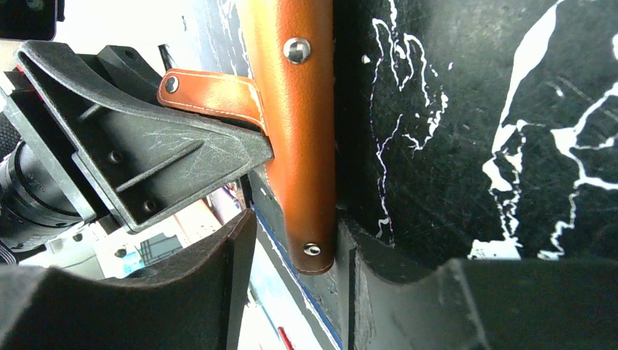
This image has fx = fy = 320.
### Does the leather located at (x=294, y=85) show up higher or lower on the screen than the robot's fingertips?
higher

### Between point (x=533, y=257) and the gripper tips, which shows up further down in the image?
point (x=533, y=257)

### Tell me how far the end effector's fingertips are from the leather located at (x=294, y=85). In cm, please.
7.4

